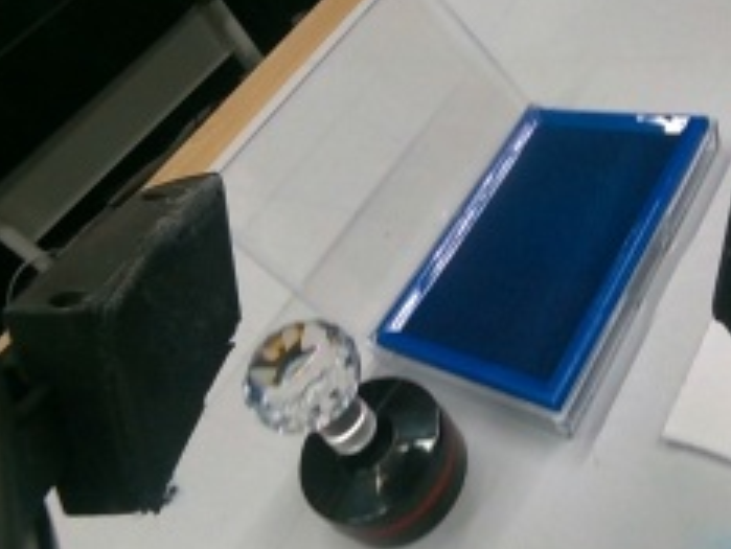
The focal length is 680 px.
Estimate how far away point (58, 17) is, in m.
1.499
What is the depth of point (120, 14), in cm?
159.3
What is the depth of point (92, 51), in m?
1.570
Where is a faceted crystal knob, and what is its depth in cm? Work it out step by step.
Pixel: (302, 381)
Edges: (251, 359), (355, 395)
Size in the image = sqrt((355 - 251)^2 + (395 - 359)^2) = 110 px
Real size ≈ 3.0 cm
Distance = focal length * real size / size in the image = 680 * 3.0 / 110 = 18.5 cm
